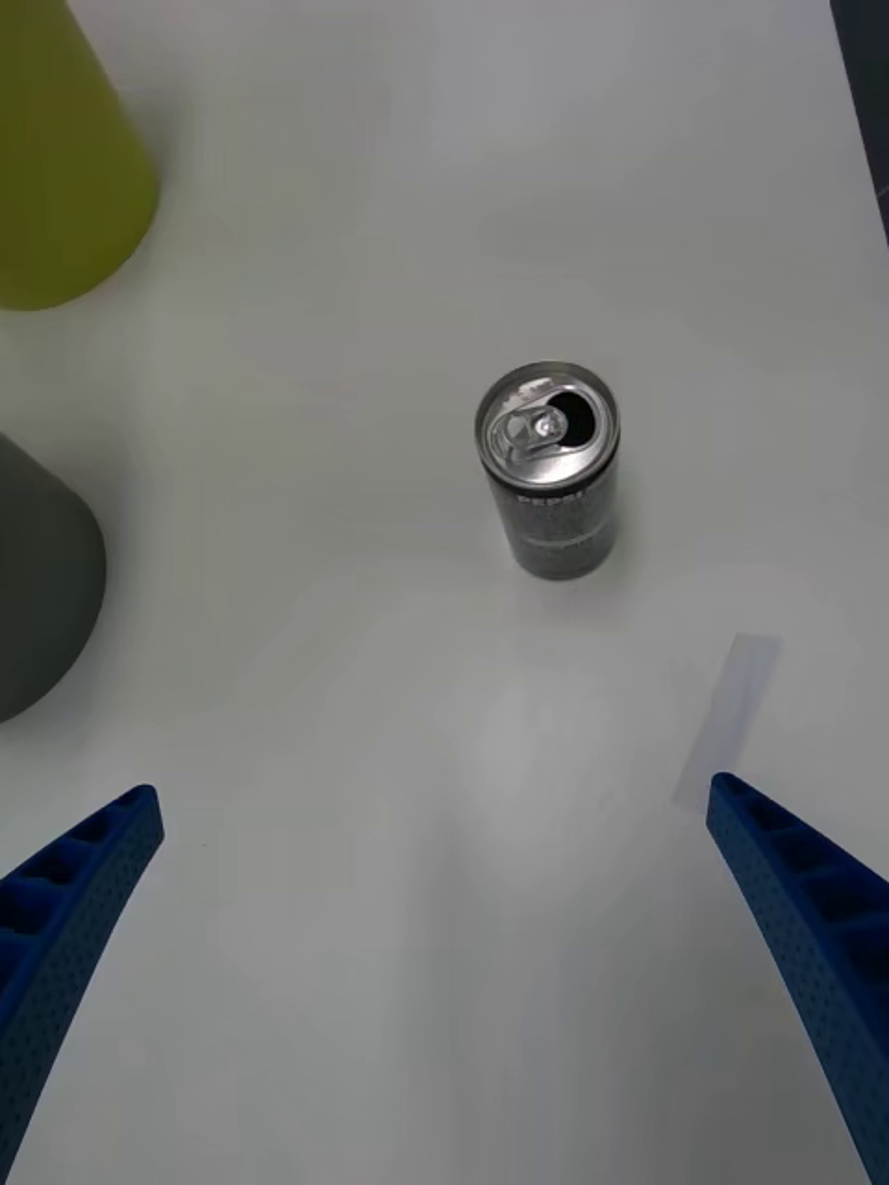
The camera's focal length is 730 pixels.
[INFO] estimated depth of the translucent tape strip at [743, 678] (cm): 32.0
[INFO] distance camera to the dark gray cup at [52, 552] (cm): 36.5
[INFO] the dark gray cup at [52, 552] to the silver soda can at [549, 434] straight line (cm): 25.9
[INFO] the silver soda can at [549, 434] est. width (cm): 4.7
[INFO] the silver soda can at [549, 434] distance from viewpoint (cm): 26.2
